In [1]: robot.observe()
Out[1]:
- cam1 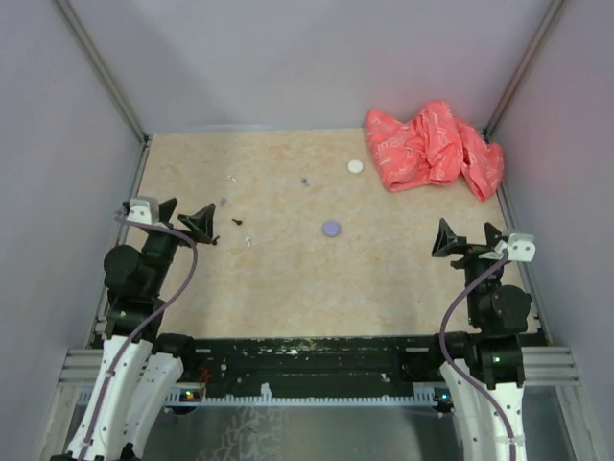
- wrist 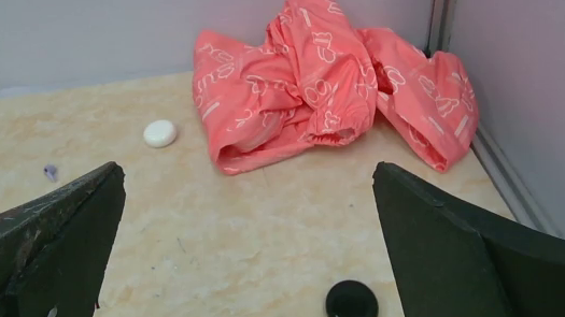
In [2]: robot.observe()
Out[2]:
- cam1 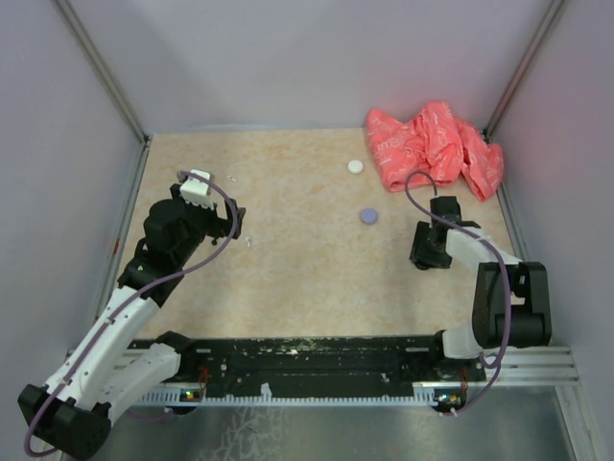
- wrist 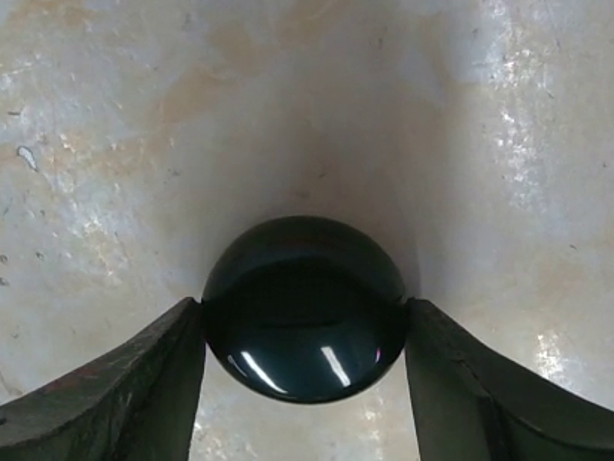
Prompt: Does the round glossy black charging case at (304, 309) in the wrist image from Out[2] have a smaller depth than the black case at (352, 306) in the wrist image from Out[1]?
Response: Yes.

